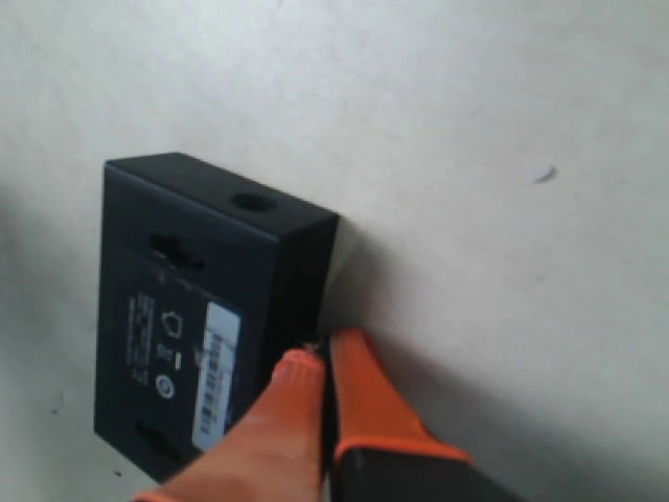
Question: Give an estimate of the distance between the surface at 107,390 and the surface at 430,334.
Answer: 0.086 m.

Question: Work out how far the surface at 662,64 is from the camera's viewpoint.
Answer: 0.080 m.

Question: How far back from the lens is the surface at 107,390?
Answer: 0.136 m.

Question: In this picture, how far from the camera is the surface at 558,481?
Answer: 0.105 m.

